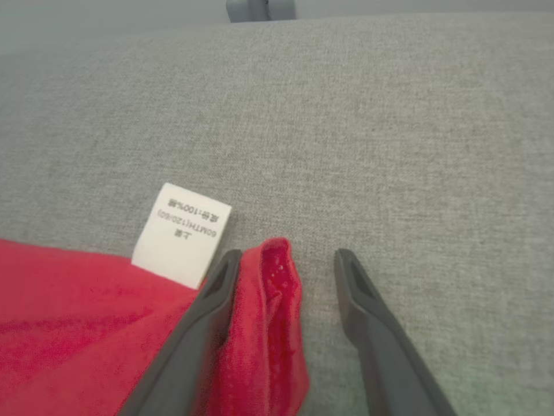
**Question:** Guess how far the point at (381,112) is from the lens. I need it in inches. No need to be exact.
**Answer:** 5 inches

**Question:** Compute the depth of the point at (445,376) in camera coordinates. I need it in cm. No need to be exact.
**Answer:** 7 centimeters

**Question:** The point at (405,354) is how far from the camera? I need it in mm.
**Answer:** 66 millimeters

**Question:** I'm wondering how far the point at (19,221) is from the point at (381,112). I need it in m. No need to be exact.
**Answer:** 0.17 meters

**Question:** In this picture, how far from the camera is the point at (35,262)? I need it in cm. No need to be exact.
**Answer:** 11 centimeters

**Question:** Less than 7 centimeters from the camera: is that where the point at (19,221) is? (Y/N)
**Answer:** N

